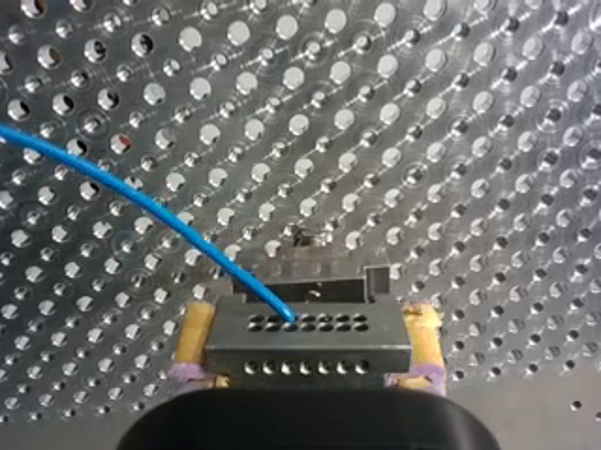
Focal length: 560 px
distance from camera to the perforated table seen at (511, 141) ... 26.1 cm
the spot at (277, 252) depth (from camera) ... 28.1 cm
lens-to-spot at (483, 235) distance ... 28.1 cm
the spot at (8, 325) range from camera ... 29.7 cm
sensor-to-spot at (293, 171) distance ... 26.3 cm
the spot at (55, 285) observed depth ... 28.9 cm
the spot at (553, 359) z-depth ... 31.3 cm
the spot at (532, 47) depth (from camera) ... 24.3 cm
